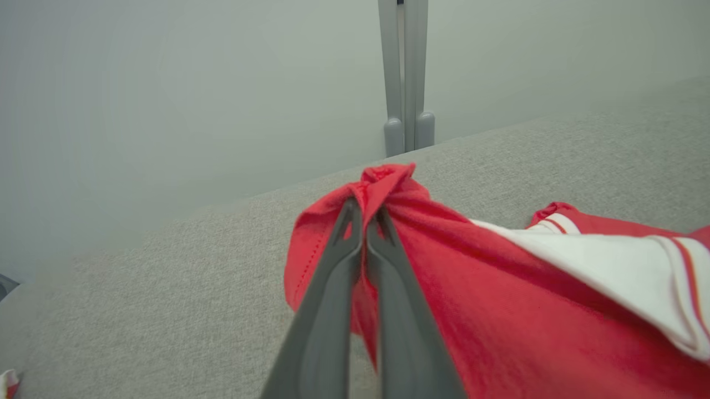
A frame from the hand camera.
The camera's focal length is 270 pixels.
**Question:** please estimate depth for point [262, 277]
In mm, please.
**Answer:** Its depth is about 198 mm.

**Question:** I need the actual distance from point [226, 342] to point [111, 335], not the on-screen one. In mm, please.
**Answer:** Roughly 92 mm in a straight line.

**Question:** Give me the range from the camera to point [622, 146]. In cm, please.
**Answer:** Around 24.6 cm.

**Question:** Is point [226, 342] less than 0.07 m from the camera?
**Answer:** no

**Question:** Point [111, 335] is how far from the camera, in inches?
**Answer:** Looks like 7.2 in.

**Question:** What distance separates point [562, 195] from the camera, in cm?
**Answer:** About 21.2 cm from the camera.

